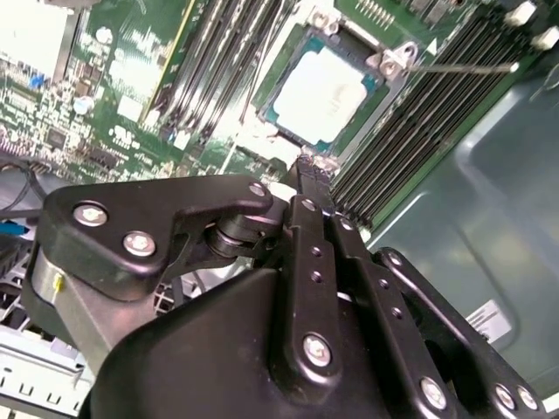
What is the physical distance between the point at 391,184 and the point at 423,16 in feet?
0.329

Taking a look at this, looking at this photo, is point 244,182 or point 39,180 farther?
point 39,180

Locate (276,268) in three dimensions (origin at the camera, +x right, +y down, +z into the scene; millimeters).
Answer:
(0, 17, 98)

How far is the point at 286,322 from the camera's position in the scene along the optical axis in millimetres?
66

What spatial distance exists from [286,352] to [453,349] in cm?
5.9

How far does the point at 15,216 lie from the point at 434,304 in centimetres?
26.3

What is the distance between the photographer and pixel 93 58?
199mm

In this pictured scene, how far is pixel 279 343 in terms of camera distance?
64mm

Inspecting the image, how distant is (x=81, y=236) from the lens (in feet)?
0.213

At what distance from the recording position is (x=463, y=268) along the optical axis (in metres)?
0.172

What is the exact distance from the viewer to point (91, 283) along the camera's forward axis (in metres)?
0.068

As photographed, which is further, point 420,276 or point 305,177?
point 305,177

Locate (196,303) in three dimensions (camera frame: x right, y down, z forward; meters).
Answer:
(-0.016, 0.019, 0.070)

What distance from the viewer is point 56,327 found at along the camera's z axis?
0.257 ft

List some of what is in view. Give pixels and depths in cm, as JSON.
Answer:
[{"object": "cpu", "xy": [324, 92], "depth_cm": 19.6}]

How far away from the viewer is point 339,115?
203 millimetres

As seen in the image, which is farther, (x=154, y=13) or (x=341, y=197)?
(x=341, y=197)

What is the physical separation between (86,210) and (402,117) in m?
0.187
